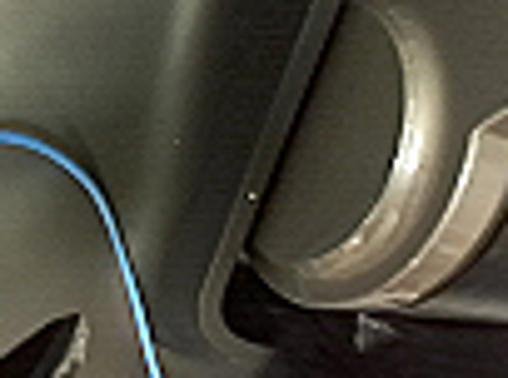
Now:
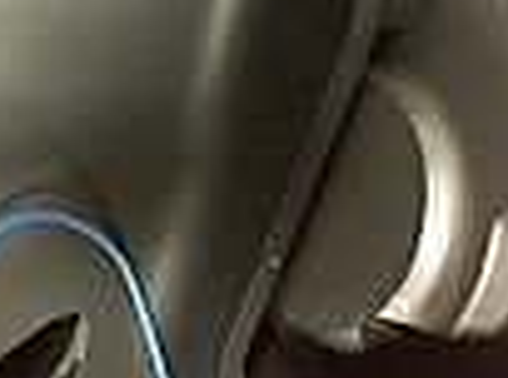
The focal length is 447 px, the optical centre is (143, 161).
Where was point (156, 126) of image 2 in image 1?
[135, 60]
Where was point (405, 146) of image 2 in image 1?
[386, 61]
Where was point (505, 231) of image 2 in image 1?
[482, 138]
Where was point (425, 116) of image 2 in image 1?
[406, 32]
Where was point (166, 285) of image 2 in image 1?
[146, 227]
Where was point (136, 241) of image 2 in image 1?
[115, 180]
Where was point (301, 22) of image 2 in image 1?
out of view
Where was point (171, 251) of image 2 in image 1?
[152, 193]
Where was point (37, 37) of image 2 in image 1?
out of view
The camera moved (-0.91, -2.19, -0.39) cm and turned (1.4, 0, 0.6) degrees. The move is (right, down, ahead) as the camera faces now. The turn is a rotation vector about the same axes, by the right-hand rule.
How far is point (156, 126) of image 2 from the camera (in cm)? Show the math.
Same point in image 1: (135, 60)
Lens distortion: small
With the camera's turn undone = (135, 60) rotated by (-1.4, 0, -0.6) degrees = (134, 72)
Disparity in y = 72 - 126 = -54 px
Pixels from centre = 72 - 161 = -89 px
Depth = (focal length × move down - pixels from centre × move ahead) / disparity = (447 × (-2.19) - (-89) × (-0.39)) / (-54) = (-978.93 - 34.71) / (-54) = -1013.64 / (-54) = 18.8 cm
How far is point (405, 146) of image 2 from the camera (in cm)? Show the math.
Same point in image 1: (386, 61)
Lens distortion: small
With the camera's turn undone = (386, 61) rotated by (-1.4, 0, -0.6) degrees = (384, 70)
Disparity in y = 70 - 146 = -76 px
Pixels from centre = 70 - 161 = -91 px
Depth = (focal length × move down - pixels from centre × move ahead) / disparity = (447 × (-2.19) - (-91) × (-0.39)) / (-76) = (-978.93 - 35.49) / (-76) = -1014.42 / (-76) = 13.3 cm
